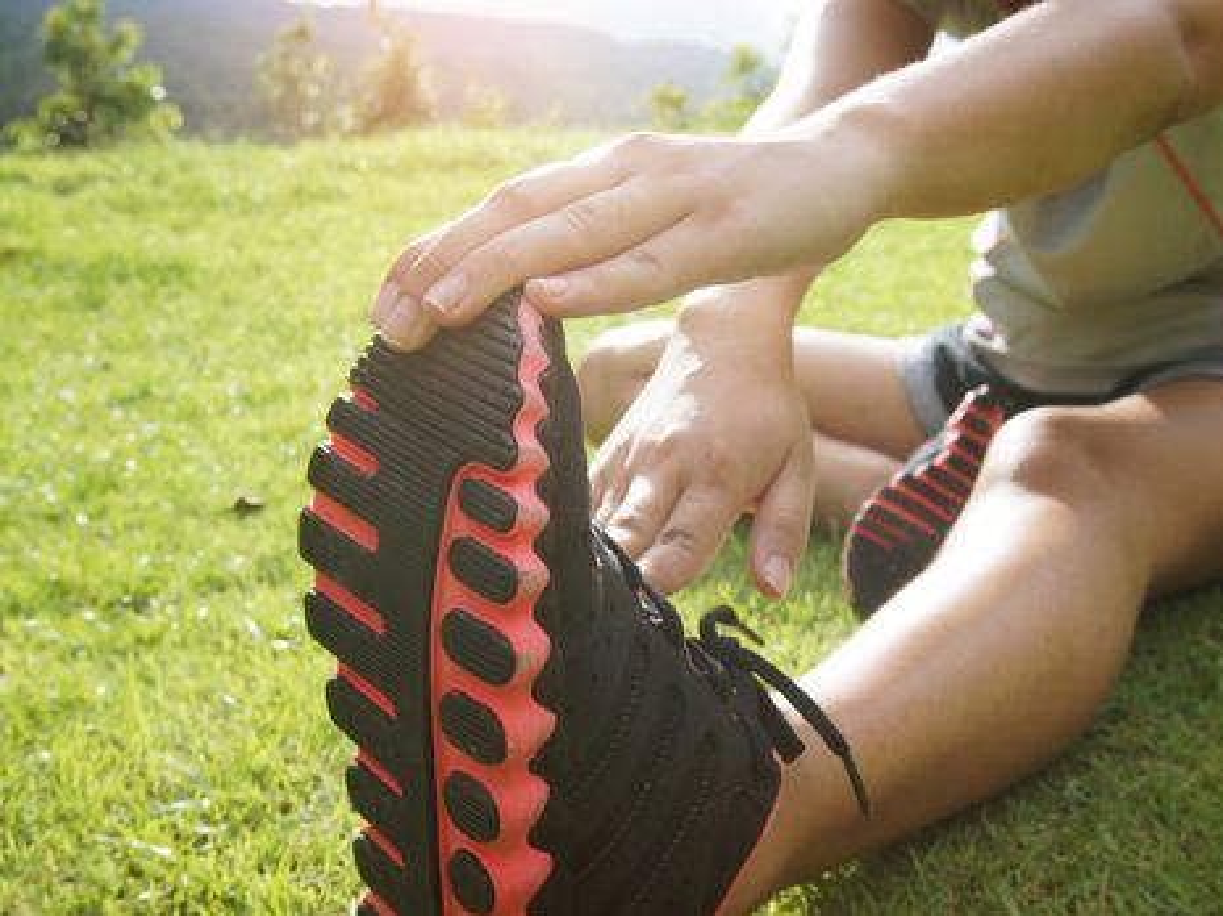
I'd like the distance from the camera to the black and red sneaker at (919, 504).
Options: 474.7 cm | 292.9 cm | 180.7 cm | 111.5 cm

111.5 cm

